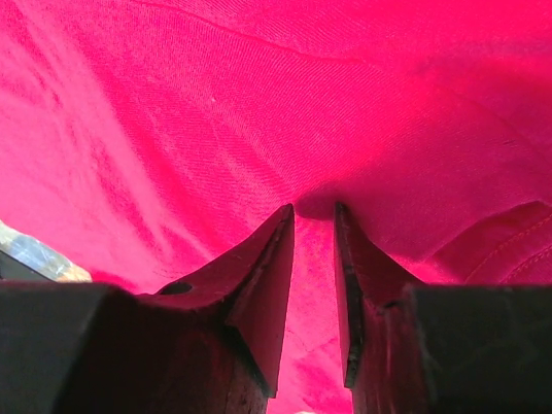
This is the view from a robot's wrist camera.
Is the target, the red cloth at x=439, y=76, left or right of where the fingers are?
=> Right
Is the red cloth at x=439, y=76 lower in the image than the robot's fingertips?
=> No
